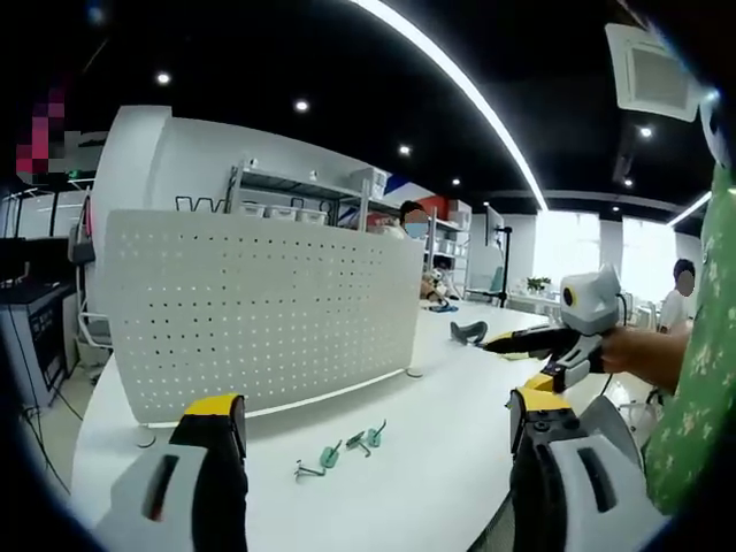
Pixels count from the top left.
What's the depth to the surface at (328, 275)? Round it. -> 47 cm
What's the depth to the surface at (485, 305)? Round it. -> 199 cm
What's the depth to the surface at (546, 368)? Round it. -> 18 cm
